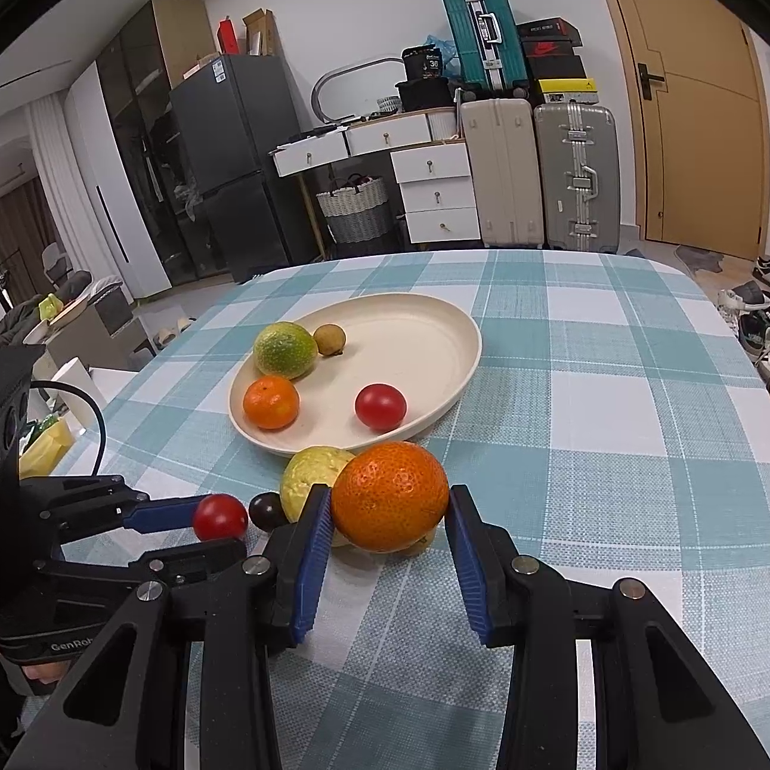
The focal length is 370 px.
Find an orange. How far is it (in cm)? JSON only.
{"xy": [389, 496], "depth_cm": 10.8}
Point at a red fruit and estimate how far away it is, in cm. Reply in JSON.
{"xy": [220, 515], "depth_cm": 16.6}
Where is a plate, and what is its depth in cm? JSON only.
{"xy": [416, 343], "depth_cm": 30.8}
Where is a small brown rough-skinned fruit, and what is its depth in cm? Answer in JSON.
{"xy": [330, 337], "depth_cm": 31.3}
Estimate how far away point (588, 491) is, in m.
0.176
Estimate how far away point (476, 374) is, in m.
0.271
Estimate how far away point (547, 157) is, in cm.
130.5
